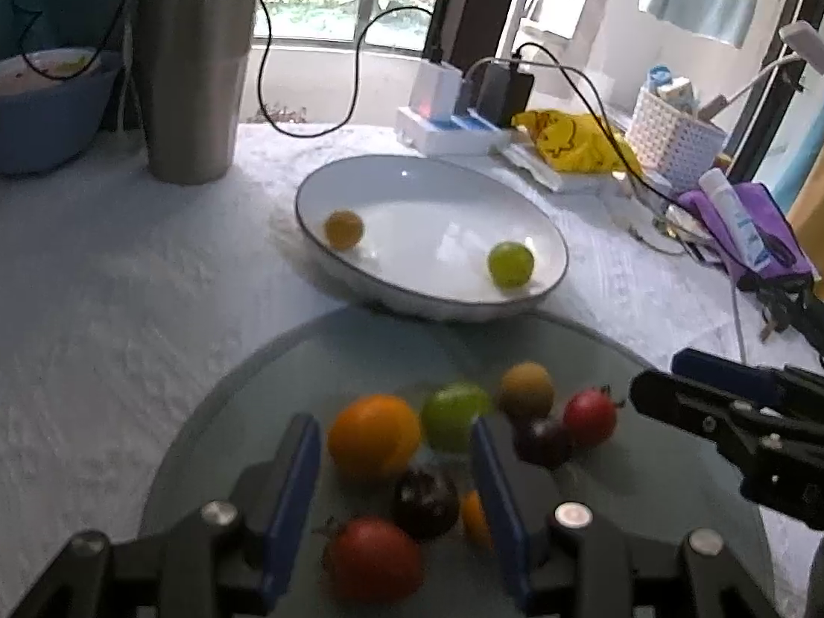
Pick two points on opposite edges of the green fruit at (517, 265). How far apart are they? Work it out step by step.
Actual size ≈ 2.9 cm
Edges: (487, 269), (535, 263)
Apparent size = √((535 - 487)² + (269 - 263)²) = 48 px
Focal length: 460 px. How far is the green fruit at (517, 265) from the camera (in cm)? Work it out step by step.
Distance = focal length × actual size / apparent size = 460 × 2.9 / 48 = 27.8 cm
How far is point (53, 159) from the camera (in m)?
0.277
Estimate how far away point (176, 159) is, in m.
0.295
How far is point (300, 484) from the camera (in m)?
0.092
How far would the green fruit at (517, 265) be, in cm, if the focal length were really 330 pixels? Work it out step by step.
Distance = focal length × actual size / apparent size = 330 × 2.9 / 48 = 19.9 cm
